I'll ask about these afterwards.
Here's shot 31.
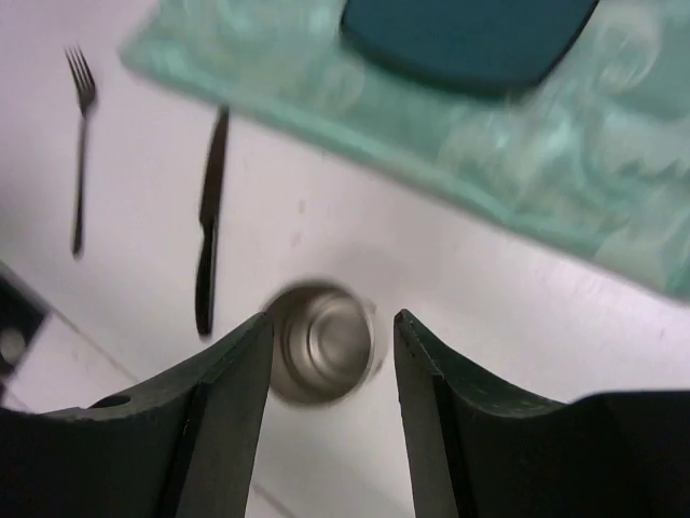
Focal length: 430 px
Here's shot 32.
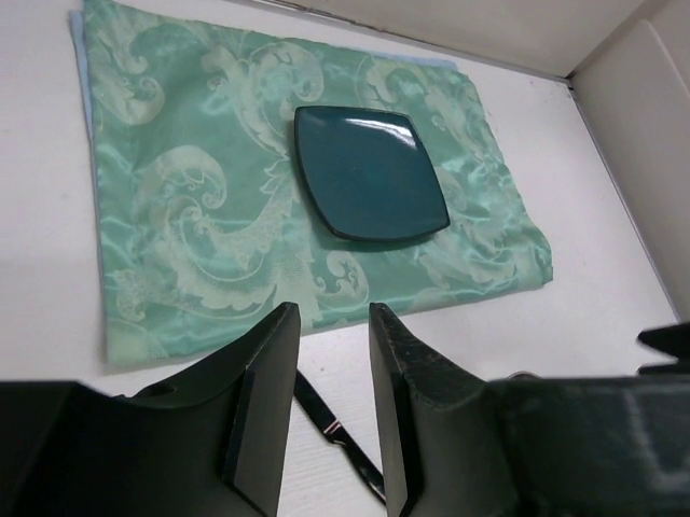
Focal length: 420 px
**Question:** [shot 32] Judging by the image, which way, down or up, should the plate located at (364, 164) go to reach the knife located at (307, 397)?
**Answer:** down

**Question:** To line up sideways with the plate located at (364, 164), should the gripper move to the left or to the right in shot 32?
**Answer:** right

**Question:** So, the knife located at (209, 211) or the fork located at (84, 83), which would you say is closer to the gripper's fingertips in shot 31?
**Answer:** knife

